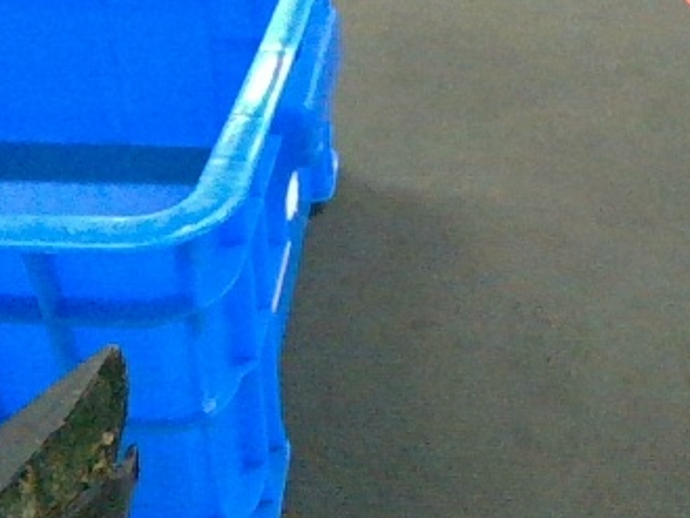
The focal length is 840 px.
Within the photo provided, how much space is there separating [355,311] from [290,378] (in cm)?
5.9

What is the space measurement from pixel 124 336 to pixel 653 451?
0.242m

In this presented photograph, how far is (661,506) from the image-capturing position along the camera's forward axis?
0.348m

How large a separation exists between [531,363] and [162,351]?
0.221 m

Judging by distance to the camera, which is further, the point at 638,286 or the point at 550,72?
the point at 550,72

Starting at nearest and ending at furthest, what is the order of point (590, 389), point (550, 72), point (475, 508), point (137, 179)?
point (475, 508), point (590, 389), point (137, 179), point (550, 72)

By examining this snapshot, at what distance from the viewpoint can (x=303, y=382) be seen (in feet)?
1.347

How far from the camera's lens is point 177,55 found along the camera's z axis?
517 mm

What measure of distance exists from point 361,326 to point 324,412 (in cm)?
6.2

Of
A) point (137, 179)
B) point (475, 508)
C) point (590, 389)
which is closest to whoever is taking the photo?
point (475, 508)

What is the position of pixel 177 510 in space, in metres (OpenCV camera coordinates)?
(-0.057, 0.085, 0.300)

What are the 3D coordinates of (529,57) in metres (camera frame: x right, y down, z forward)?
(0.169, -0.185, 0.750)

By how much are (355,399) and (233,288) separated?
15.4 cm

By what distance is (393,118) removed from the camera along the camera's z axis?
0.644 meters

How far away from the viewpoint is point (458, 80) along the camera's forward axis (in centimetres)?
70.4

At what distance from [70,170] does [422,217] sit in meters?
0.223

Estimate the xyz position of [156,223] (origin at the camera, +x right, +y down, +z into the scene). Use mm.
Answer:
(-48, -10, 220)

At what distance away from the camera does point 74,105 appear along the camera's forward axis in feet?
1.788

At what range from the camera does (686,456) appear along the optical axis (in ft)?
1.206

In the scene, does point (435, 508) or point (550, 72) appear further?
point (550, 72)

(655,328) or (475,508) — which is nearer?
(475,508)

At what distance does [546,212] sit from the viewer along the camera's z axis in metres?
0.529

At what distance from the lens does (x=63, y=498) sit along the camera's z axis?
0.085 meters
